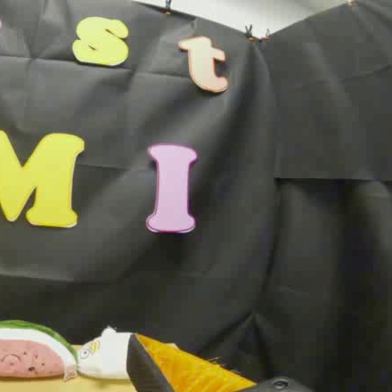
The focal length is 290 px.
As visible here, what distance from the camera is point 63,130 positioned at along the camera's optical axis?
0.759 metres

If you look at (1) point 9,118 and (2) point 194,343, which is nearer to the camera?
(1) point 9,118

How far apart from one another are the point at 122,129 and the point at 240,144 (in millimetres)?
438

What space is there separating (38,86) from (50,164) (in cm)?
29.4

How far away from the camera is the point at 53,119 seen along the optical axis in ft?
2.435

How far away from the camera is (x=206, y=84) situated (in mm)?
990

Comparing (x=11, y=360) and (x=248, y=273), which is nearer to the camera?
(x=11, y=360)

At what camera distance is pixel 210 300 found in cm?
95.7

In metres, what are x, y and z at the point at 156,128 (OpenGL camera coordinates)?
(-0.116, 0.245, -0.900)

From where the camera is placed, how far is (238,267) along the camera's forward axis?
100.2cm

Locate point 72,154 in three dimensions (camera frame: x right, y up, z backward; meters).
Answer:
(-0.349, 0.142, -0.770)

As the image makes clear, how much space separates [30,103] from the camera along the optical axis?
2.330 feet

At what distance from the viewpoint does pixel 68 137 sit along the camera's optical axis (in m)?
0.765

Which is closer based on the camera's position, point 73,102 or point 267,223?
point 73,102

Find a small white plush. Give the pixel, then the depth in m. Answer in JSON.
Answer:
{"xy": [106, 354], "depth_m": 0.505}

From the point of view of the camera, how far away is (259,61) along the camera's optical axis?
43.28 inches

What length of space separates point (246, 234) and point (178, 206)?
0.946ft

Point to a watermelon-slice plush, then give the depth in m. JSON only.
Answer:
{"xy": [22, 351], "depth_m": 0.418}

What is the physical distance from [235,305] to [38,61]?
3.863ft
